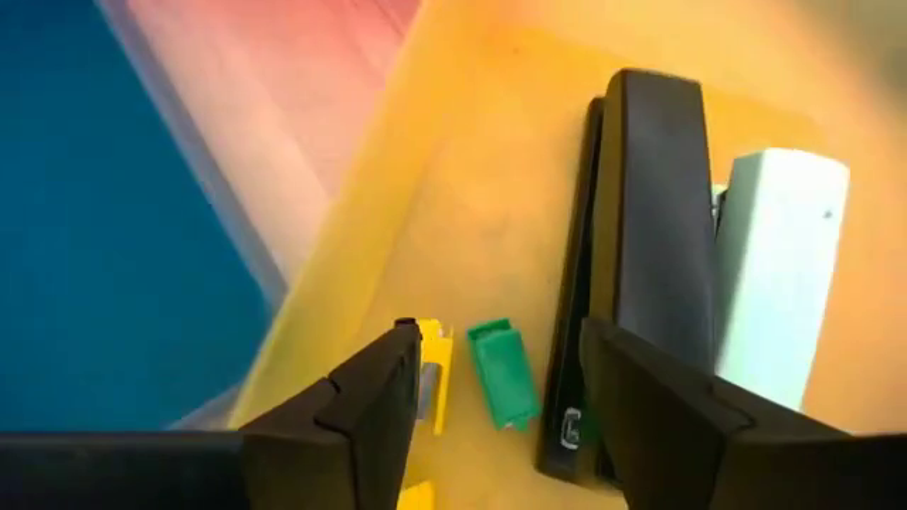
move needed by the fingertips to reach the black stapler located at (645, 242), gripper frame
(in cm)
4.7 to the right / 1.1 up / 3.7 forward
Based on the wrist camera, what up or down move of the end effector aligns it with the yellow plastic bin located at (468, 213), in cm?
0.4 up
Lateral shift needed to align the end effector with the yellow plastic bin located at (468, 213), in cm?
0.5 to the left
